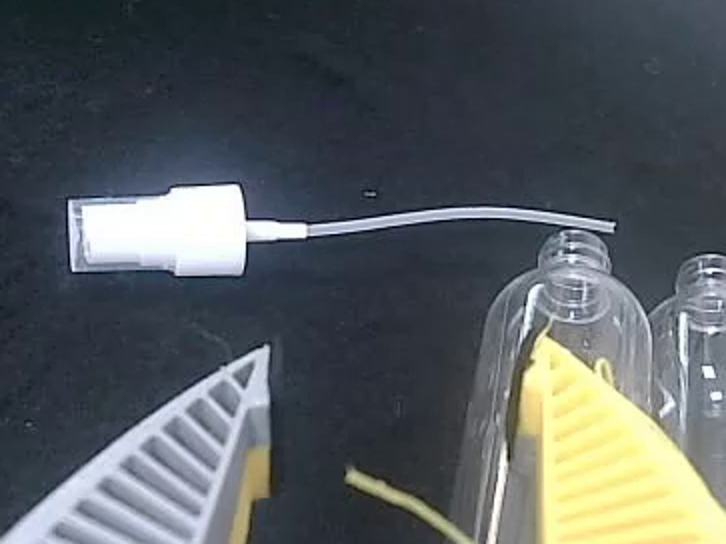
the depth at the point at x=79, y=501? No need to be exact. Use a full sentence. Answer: The point at x=79, y=501 sits 10 centimeters from the camera.
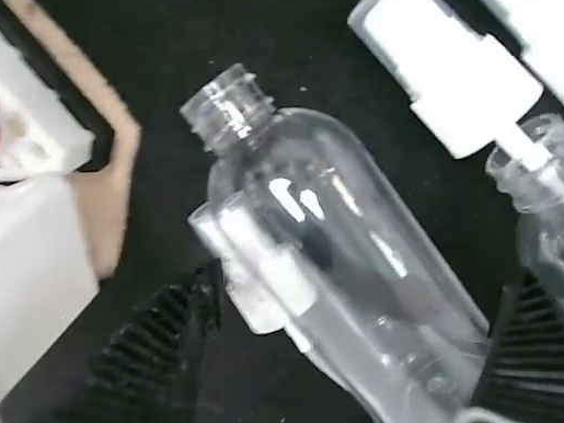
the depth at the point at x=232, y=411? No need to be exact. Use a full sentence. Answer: The point at x=232, y=411 sits 20 centimeters from the camera.
